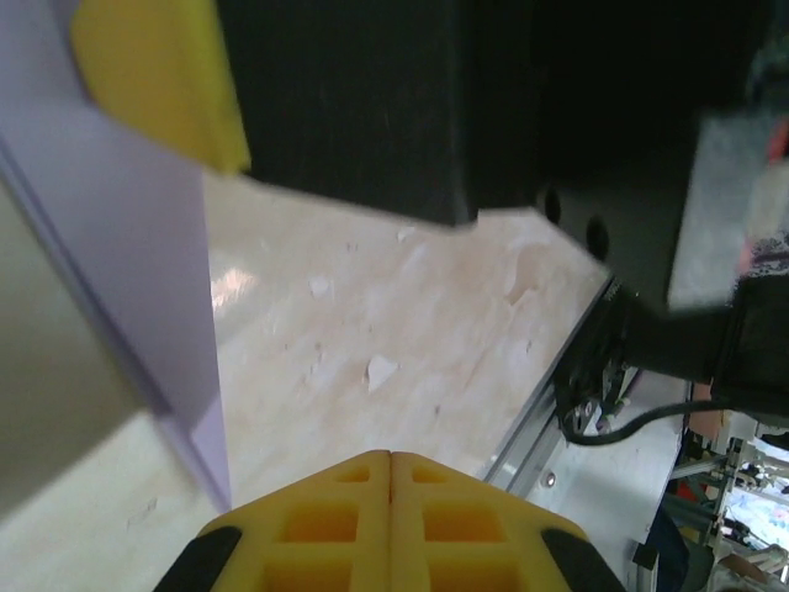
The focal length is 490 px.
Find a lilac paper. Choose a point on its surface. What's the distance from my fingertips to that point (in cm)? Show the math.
Where the fingertips would meet: at (390, 477), depth ≈ 9.4 cm
Lilac paper: at (114, 204), depth ≈ 9.2 cm
Ahead = object depth − fingertip depth = 9.2 − 9.4 = -0.2 cm
Right of the fingertips ≈ -5.3 cm
Down from the fingertips ≈ -5.3 cm
Distance = √(ahead² + right² + down²) = √((-0.2)² + (-5.3)² + (-5.3)²) = 7.5 cm
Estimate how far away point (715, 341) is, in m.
0.299
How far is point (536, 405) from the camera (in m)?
0.279
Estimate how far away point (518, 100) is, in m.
0.072
